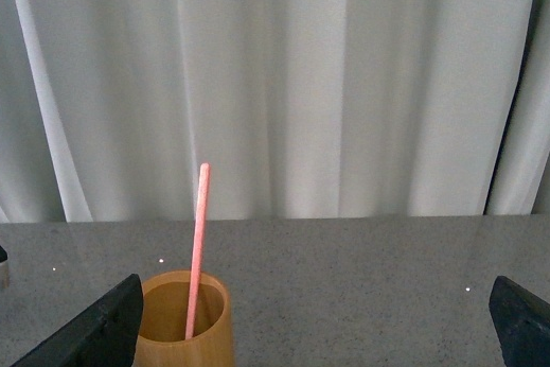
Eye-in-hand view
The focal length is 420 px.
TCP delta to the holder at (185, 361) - 69 mm to the left, 177 mm down, 117 mm forward
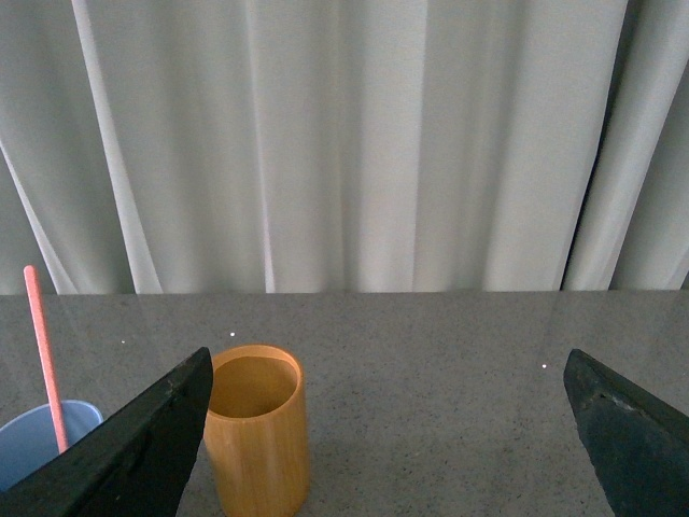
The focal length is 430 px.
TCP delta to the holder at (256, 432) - 68 mm to the left, 173 mm down, 117 mm forward
